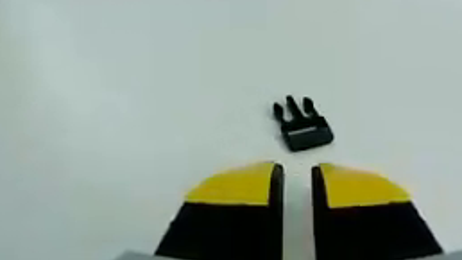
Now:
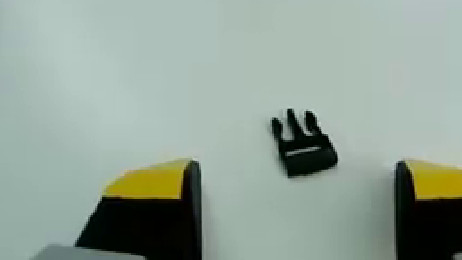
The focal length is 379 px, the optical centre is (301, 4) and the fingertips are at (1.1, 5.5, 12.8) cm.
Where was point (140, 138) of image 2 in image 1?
[146, 132]
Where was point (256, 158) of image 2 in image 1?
[260, 138]
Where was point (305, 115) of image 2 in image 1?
[303, 100]
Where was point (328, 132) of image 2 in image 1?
[323, 114]
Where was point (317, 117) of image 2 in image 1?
[313, 101]
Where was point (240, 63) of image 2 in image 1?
[242, 58]
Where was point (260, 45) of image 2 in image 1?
[259, 42]
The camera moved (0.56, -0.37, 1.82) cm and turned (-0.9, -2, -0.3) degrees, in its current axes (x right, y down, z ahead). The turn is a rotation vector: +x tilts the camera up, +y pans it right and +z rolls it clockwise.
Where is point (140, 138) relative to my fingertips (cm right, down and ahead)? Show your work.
Match in image 1: (146, 132)
Lens distortion: too large to triangulate
Estimated depth ≈ 14.1 cm
Right of the camera ≈ -6.7 cm
Down from the camera ≈ 5.6 cm
From the fingertips = (right, down, depth) - fingertips = (-6.7, 5.6, 14.1) - (1.1, 5.5, 12.8) = (-7.8, 0.1, 1.3) cm
Would closing now pinch that exact spot? no
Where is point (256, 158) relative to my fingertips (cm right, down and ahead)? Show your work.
Match in image 1: (260, 138)
Lens distortion: too large to triangulate
Estimated depth ≈ 13.4 cm
Right of the camera ≈ -1.7 cm
Down from the camera ≈ 5.8 cm
From the fingertips = (right, down, depth) - fingertips = (-1.7, 5.8, 13.4) - (1.1, 5.5, 12.8) = (-2.8, 0.3, 0.6) cm
Would closing now pinch that exact spot? maybe
